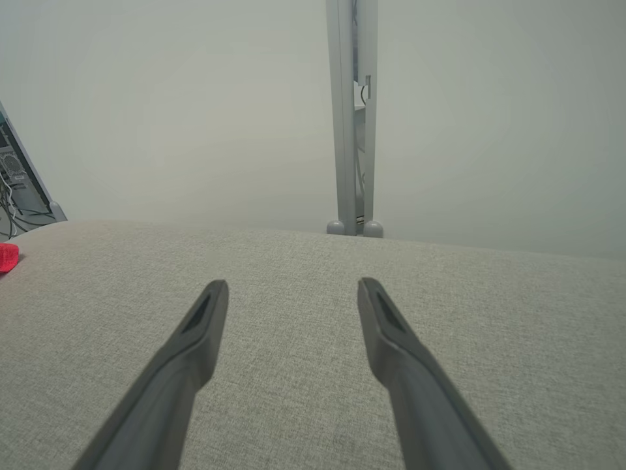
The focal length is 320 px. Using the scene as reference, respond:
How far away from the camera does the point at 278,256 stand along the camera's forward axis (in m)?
0.349

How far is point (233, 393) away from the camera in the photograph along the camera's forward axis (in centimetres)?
19.4

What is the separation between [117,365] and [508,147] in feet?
1.925

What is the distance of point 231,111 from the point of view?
0.643 meters

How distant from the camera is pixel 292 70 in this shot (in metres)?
0.571

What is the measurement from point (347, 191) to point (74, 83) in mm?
688

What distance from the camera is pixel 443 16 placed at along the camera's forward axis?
1.565 feet

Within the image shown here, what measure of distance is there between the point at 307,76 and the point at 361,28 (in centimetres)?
10.8

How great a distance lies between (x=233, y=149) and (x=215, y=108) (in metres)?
0.085

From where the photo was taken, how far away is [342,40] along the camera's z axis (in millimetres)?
530

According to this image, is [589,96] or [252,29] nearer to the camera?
[589,96]

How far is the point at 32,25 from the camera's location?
0.690 metres

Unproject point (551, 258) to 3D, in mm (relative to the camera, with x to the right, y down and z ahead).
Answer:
(231, 23, 325)

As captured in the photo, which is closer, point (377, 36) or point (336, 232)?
point (377, 36)

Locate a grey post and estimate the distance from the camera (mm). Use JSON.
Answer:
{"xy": [346, 117], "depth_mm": 587}

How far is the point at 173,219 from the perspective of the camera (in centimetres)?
85.6

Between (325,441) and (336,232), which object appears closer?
(325,441)

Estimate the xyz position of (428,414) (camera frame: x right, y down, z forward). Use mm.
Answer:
(23, 35, 62)
